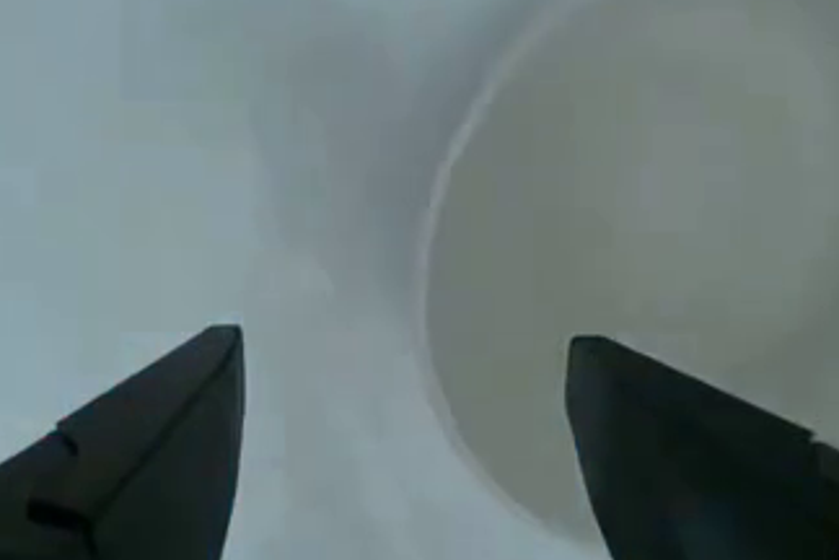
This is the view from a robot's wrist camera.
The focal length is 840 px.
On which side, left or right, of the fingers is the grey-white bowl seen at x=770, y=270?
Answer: That's right.
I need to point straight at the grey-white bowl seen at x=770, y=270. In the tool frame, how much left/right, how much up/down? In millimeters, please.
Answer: It's 116 mm right and 41 mm down.
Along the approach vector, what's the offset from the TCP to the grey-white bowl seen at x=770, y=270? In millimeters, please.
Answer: Roughly 122 mm.
